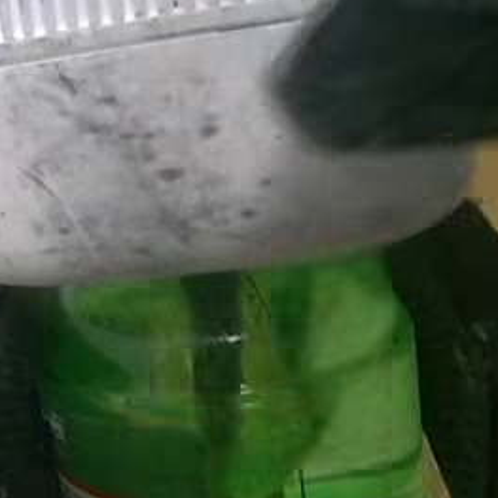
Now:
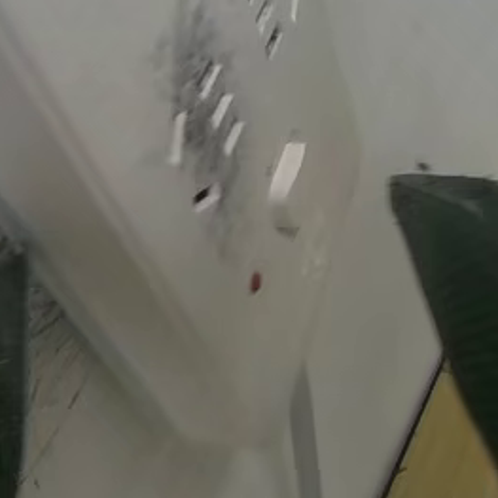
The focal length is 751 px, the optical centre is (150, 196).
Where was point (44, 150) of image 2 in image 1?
out of view
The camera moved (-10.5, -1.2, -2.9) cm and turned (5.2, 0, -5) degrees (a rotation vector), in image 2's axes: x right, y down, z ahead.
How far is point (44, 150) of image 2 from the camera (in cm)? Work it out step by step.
In image 1: out of view, so can't triangulate
Depth by eye ≈ 8.7 cm
